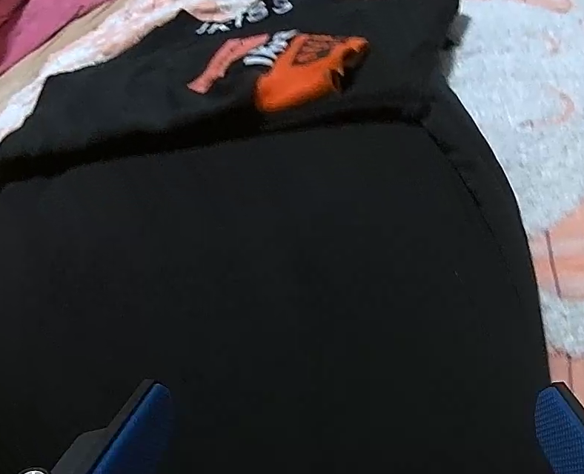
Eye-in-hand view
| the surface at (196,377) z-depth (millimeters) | 181 |
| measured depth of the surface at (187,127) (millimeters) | 269 |
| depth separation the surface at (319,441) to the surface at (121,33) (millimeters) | 409 |
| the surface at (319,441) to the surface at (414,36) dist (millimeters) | 256 |
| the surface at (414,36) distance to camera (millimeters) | 279 |
